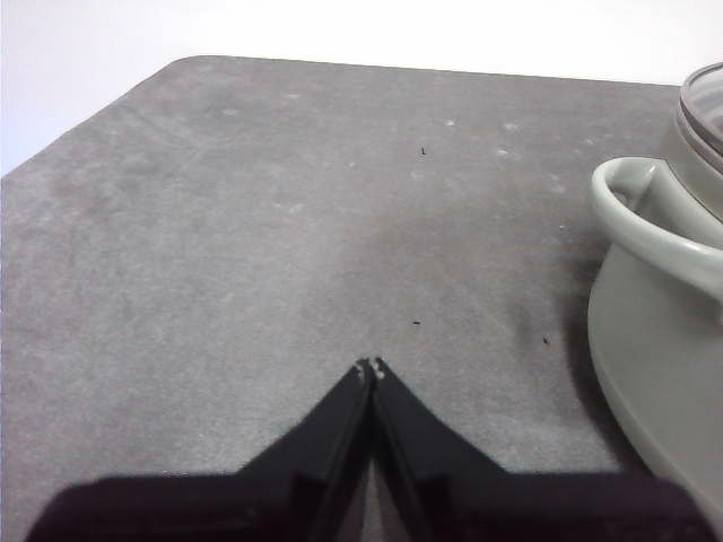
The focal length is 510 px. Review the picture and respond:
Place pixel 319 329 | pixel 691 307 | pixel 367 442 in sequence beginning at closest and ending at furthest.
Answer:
pixel 367 442 < pixel 691 307 < pixel 319 329

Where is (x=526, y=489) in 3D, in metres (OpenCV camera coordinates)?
(0.017, 0.023, 0.055)

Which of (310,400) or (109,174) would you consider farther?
(109,174)

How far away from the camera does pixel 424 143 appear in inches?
19.91

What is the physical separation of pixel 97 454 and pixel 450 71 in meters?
0.634

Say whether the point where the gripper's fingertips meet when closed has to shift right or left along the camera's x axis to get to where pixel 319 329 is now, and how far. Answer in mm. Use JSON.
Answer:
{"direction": "left", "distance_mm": 29}

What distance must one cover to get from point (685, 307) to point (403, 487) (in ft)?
0.456

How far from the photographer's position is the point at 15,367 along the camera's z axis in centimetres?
26.0

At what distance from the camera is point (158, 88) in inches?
23.91

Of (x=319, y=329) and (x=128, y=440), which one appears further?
(x=319, y=329)

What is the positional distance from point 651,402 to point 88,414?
9.60 inches

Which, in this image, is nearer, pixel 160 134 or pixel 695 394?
pixel 695 394

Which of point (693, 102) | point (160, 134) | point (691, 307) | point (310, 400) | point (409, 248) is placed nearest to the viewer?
point (691, 307)

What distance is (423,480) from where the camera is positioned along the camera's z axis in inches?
2.81

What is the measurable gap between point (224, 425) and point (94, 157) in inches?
12.82

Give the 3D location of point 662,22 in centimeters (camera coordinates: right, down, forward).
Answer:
(37.3, -32.0, 65.6)

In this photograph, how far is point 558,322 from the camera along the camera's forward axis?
0.303 metres

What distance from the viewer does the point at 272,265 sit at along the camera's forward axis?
33.7 cm

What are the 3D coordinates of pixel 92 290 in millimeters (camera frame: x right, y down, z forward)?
(-166, 11, 309)

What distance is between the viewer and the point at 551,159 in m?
0.487

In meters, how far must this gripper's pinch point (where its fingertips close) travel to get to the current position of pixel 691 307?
0.115

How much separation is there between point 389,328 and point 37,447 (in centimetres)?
17.7

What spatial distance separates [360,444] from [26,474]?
183mm

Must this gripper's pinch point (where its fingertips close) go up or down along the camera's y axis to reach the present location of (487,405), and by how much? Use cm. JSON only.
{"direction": "down", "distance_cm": 3.9}

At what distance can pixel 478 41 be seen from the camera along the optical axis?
0.684m

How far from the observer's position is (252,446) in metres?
0.230

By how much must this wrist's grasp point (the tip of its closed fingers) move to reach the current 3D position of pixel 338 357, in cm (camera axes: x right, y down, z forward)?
(-1.7, 1.9, 14.2)
